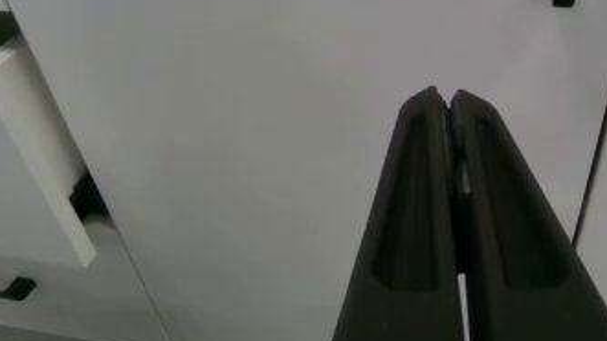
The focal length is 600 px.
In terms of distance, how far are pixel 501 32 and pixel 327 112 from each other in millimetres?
124

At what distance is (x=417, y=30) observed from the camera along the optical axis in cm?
31.7

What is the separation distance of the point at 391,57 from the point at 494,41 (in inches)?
2.36

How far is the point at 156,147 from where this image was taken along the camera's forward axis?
45.4 centimetres

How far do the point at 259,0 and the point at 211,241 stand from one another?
0.794 feet

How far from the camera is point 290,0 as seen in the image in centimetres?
32.9

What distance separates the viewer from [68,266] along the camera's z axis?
1.907 feet

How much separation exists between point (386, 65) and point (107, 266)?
37.7cm

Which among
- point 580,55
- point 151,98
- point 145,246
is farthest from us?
point 145,246

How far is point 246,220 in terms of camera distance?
0.48 m

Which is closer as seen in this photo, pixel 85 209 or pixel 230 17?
pixel 230 17

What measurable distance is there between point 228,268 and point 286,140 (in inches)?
6.93

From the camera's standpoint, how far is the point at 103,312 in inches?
26.56

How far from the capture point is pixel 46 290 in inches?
26.78

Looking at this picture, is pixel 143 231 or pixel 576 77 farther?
pixel 143 231

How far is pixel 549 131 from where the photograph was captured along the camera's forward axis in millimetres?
331

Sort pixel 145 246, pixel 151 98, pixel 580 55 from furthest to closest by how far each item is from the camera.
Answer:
pixel 145 246 > pixel 151 98 > pixel 580 55

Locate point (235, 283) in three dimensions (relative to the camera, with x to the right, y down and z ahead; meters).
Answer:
(-0.056, 0.099, 0.552)

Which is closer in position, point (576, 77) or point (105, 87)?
point (576, 77)

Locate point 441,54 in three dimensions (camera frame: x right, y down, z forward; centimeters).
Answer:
(7.7, -6.5, 32.3)

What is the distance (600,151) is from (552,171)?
34 mm

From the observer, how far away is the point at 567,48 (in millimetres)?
291

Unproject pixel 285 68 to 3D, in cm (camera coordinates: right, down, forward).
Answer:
(-1.0, -6.1, 36.5)
